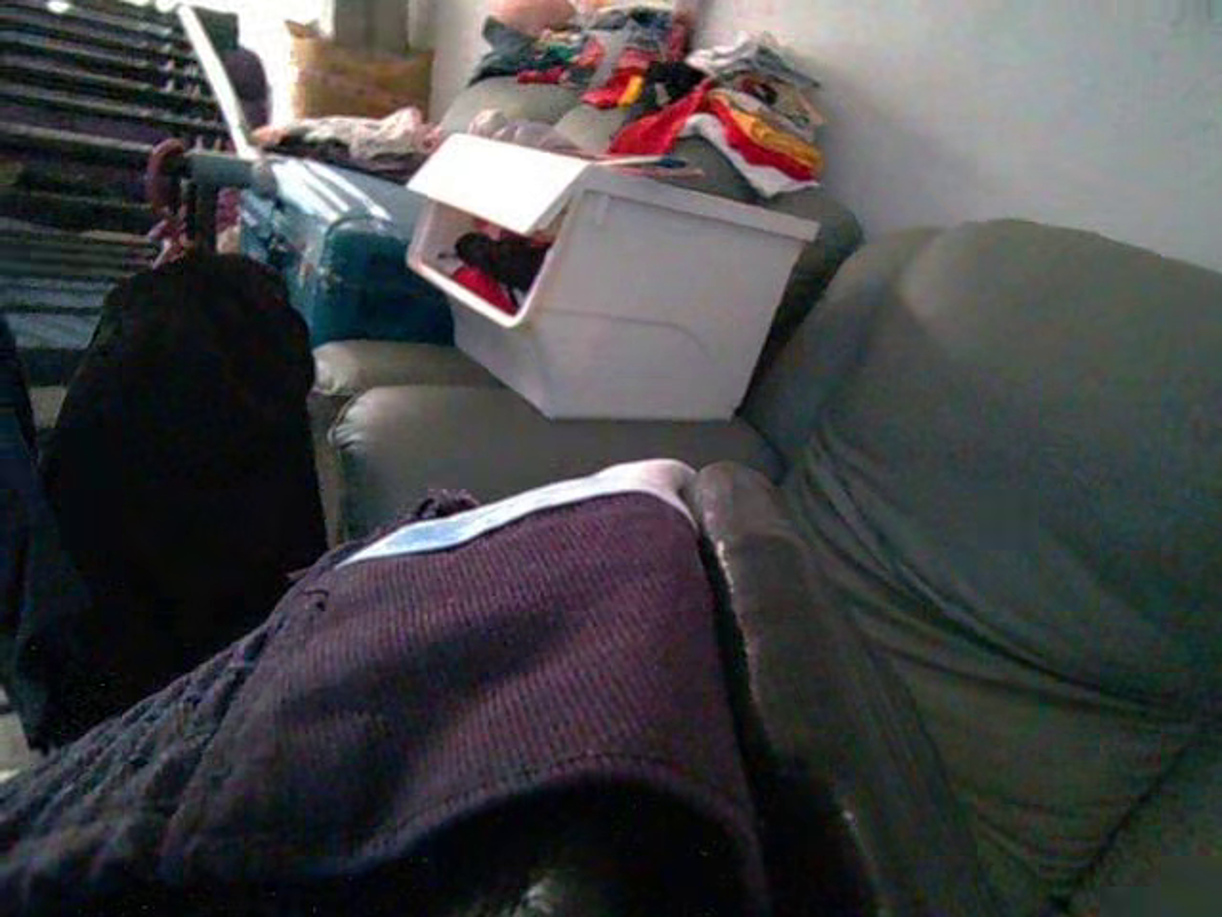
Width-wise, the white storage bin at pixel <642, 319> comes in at 0.259 meters.
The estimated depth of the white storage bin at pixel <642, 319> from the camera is 0.840 meters.
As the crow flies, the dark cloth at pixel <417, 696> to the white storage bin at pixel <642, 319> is 0.796 meters.
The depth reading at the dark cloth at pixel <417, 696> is 0.063 meters.
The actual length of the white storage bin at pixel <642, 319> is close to 0.455 meters.
